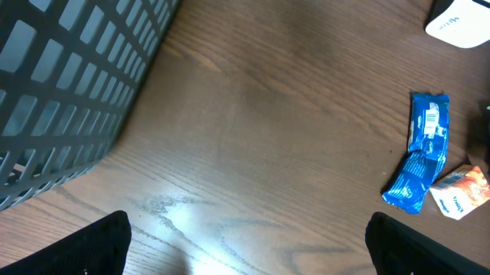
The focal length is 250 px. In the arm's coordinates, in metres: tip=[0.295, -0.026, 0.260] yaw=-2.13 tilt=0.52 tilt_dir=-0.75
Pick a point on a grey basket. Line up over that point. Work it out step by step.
Grey basket: pixel (79, 44)
Spot straight below the gripper: (225, 170)
Offset right in the picture ≈ -0.111 m
Offset up in the picture ≈ 0.103 m
Picture right, in the arm's axes = (cos(yaw), sin(yaw)) = (cos(-2.13), sin(-2.13)) = (-0.531, -0.848)
Picture up, in the arm's axes = (-sin(yaw), cos(yaw)) = (0.848, -0.531)
Move = offset right · picture right + offset up · picture up = -0.111 · (-0.531, -0.848) + 0.103 · (0.848, -0.531) = (0.146, 0.039) m
Goal = tip + move = (0.295, -0.026) + (0.146, 0.039) = (0.441, 0.013) m
Length of the move = √(0.146² + 0.039²) = 0.151 m
Lined up before moving (within 0.02 m)? 0.151 ≥ 0.02, so no
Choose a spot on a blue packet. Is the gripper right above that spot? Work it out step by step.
Blue packet: pixel (424, 163)
Spot straight below the gripper: (225, 170)
Offset right in the picture ≈ 0.298 m
Offset up in the picture ≈ 0.013 m
Picture right, in the arm's axes = (cos(yaw), sin(yaw)) = (cos(-2.13), sin(-2.13)) = (-0.531, -0.848)
Picture up, in the arm's axes = (-sin(yaw), cos(yaw)) = (0.848, -0.531)
Move = offset right · picture right + offset up · picture up = 0.298 · (-0.531, -0.848) + 0.013 · (0.848, -0.531) = (-0.147, -0.260) m
Goal = tip + move = (0.295, -0.026) + (-0.147, -0.260) = (0.148, -0.286) m
Length of the move = √((-0.147)² + (-0.260)²) = 0.299 m
Lined up (within 0.02 m)? 0.299 ≥ 0.02, so no
